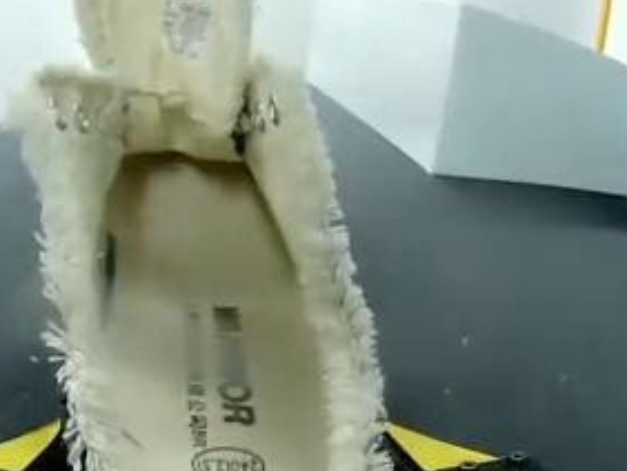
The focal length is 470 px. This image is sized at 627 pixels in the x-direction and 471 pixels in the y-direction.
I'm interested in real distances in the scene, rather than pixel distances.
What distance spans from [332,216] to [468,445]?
92 mm

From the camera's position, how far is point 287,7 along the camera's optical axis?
1400 millimetres

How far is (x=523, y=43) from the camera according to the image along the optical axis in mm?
342

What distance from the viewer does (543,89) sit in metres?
0.369

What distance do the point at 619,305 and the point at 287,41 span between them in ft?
4.622

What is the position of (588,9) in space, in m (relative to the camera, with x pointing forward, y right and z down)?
(1.614, 1.231, -0.972)

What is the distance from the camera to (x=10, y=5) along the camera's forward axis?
1110 mm

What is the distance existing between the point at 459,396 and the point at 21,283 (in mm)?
189

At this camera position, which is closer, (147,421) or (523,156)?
(147,421)

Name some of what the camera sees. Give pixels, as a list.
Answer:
- insole (212, 345)
- tongue (163, 14)

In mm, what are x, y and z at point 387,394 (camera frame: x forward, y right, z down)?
(161, 28, 56)

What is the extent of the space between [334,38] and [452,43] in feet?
0.867

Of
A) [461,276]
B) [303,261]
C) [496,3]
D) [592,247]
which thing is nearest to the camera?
[303,261]

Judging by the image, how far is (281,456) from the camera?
100mm

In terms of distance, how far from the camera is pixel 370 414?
0.098 m

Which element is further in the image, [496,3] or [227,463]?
[496,3]

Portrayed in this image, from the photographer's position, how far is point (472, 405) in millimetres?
161

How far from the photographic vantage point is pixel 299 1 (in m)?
1.395
